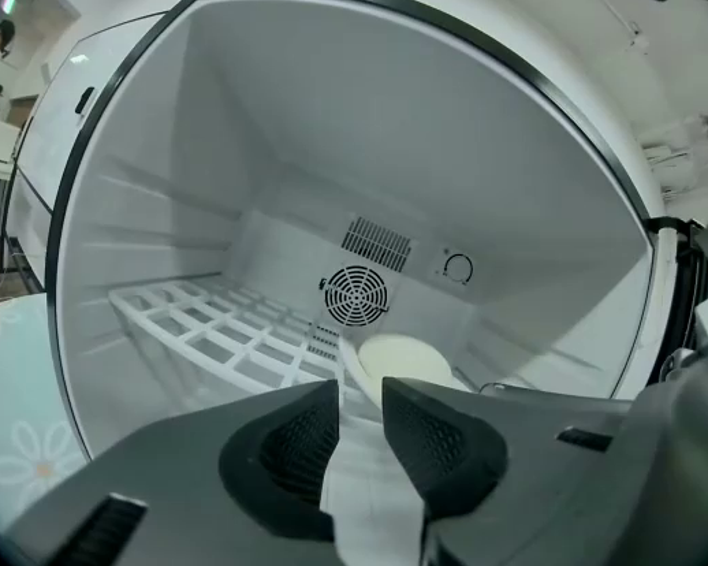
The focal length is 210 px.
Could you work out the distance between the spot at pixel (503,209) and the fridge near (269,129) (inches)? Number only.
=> 9.3
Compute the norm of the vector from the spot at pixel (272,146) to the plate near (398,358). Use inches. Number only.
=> 10.4
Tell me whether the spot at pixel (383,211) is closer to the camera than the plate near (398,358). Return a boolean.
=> false
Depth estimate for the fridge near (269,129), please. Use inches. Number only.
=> 6.7
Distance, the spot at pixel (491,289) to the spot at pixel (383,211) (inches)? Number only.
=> 7.4
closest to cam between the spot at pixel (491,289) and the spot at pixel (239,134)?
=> spot at pixel (239,134)
